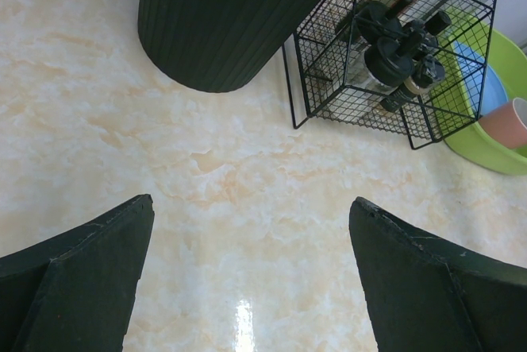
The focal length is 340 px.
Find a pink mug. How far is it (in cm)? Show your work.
Location: (509, 125)
Endpoints: (501, 106), (525, 144)
Size in the image = sqrt((525 - 501)^2 + (144 - 106)^2) = 45 px
Real size ≈ 7.9 cm
Depth = focal length * real size / size in the image = 340 * 7.9 / 45 = 59.7 cm
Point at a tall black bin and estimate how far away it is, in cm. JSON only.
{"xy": [220, 16], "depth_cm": 34.3}
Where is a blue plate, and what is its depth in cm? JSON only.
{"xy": [495, 94], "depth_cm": 76.3}
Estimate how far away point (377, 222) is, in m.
0.117
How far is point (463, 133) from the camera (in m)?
0.601
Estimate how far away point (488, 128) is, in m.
0.631
